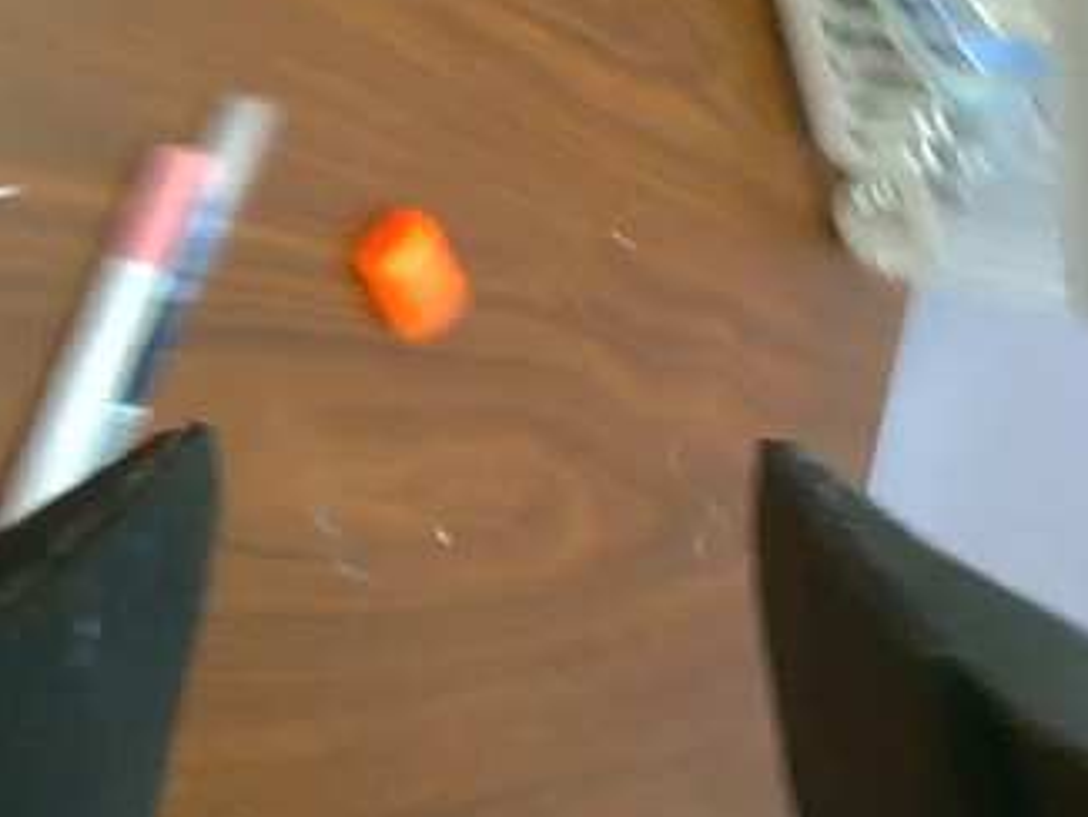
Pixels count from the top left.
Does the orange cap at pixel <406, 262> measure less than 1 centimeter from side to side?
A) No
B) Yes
A)
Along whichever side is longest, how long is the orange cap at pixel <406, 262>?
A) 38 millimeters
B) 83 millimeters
A)
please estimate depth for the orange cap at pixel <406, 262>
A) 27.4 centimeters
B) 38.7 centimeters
B)
